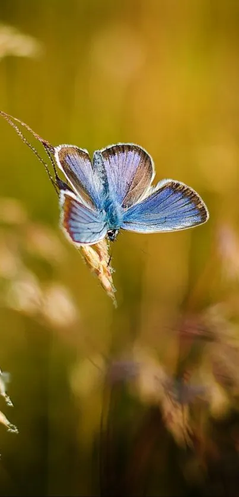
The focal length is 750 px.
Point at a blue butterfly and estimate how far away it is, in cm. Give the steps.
Location: (120, 195)
Edge pixels: (60, 185), (208, 213)
Apparent size = √((208 − 60)² + (213 − 185)²) = 151 px
Physical size ≈ 2.5 cm
Distance = focal length × physical size / apparent size = 750 × 2.5 / 151 = 12.4 cm
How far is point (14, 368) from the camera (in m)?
0.134
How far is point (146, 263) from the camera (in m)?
0.133
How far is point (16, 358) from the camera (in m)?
0.134
